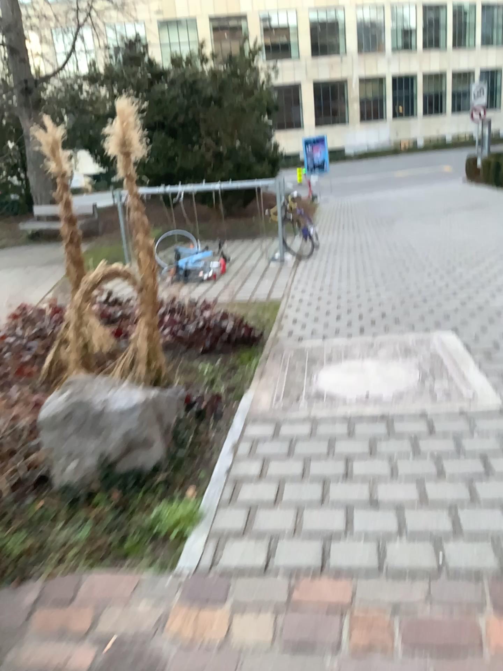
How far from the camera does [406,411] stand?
10.1 feet

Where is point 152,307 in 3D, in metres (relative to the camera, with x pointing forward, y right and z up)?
(3.51, -0.61, 0.13)

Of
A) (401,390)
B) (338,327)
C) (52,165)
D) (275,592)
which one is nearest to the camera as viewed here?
(275,592)

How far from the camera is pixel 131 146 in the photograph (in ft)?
10.8

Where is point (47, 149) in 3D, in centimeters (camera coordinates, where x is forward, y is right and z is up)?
(376, -136, 120)

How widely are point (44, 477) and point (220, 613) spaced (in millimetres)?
1240

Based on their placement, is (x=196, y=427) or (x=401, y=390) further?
(x=401, y=390)

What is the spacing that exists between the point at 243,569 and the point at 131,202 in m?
2.17

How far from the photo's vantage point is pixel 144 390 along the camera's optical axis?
265cm

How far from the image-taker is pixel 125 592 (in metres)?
1.98

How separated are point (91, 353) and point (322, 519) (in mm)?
2314

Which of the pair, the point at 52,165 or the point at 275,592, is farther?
the point at 52,165

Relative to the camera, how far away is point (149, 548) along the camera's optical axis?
2.19m

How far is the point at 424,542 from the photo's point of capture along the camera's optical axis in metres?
2.01

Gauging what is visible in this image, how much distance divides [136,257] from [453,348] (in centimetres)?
227

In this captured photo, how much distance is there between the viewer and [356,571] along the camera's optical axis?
1.98m

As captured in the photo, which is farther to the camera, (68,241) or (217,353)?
(217,353)

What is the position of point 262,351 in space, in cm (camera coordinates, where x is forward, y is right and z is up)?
(432, 9, -18)

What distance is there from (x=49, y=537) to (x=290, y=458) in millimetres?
1117

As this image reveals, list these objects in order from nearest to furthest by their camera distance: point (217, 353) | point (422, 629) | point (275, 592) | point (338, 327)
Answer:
point (422, 629) < point (275, 592) < point (217, 353) < point (338, 327)

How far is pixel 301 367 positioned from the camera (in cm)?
396

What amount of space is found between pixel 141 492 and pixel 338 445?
98 cm

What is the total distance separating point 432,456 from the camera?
2.60 metres
